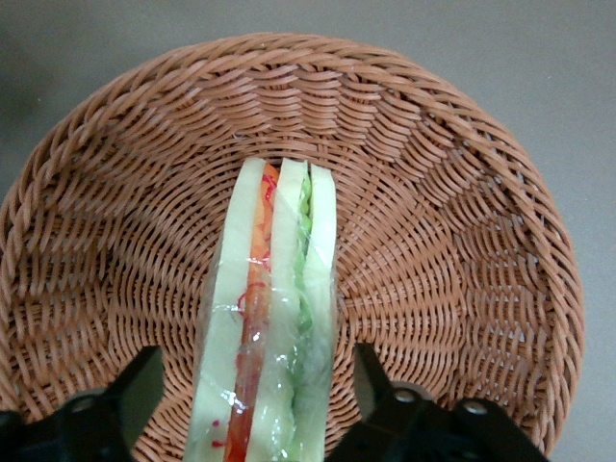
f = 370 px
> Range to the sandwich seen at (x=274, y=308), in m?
0.140 m.
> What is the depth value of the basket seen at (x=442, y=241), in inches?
8.4 in.
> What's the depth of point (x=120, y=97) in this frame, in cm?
16.3 cm.
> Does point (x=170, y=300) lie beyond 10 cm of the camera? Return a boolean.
True
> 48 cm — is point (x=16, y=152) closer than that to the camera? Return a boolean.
True
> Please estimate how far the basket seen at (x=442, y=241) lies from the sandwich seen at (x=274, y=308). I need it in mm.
118 mm.
